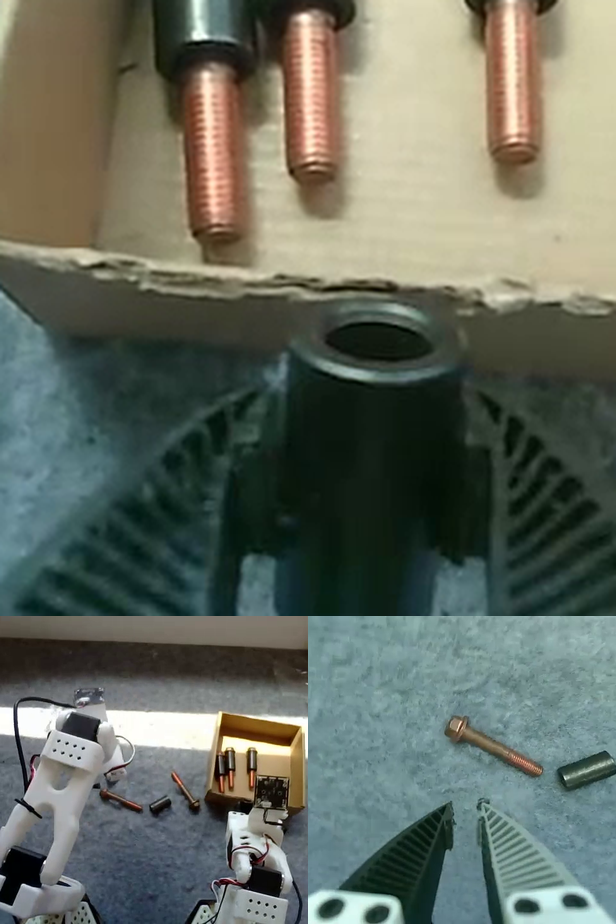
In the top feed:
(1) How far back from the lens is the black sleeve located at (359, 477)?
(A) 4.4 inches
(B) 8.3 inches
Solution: A
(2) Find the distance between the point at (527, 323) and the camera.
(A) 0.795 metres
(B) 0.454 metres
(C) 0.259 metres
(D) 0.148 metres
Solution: D
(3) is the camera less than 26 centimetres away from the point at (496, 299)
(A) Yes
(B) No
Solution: A
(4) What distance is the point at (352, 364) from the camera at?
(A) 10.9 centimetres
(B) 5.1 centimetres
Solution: A
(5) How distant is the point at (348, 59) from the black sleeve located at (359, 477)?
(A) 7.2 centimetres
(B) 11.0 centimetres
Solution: B
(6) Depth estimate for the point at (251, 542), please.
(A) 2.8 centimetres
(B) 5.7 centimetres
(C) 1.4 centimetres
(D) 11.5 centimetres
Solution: D
